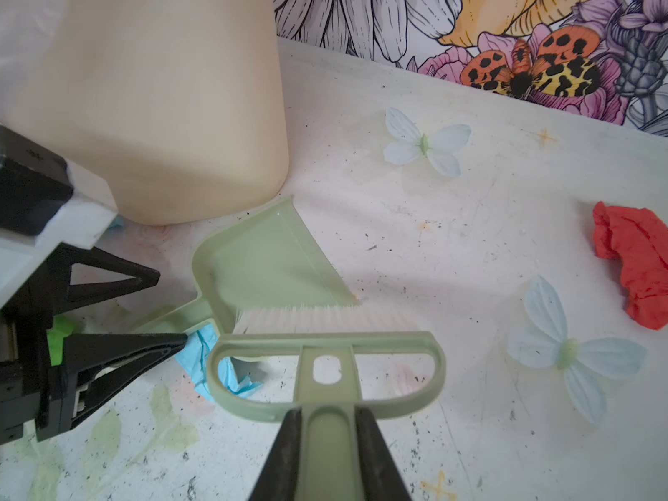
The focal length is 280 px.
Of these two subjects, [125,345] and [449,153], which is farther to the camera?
[449,153]

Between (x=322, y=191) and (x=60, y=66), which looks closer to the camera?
(x=60, y=66)

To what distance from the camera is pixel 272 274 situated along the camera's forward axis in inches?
10.41

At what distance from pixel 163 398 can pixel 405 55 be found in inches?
18.41

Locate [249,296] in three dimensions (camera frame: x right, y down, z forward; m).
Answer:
(-0.078, 0.041, 0.255)

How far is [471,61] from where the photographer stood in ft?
1.241

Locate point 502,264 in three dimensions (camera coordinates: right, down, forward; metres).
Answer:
(0.163, 0.014, 0.275)

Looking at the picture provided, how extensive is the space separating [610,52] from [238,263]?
0.454 m

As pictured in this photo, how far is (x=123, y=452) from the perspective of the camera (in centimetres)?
20.2

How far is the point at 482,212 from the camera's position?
0.986 feet

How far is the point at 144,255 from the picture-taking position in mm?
270

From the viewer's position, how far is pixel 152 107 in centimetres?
16.9

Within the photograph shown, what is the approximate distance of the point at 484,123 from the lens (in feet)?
1.164

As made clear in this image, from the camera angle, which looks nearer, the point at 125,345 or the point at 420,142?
the point at 125,345

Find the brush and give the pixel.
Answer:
(327,341)

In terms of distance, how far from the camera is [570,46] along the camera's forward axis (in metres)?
0.333

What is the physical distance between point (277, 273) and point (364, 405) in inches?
7.30

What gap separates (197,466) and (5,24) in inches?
9.93
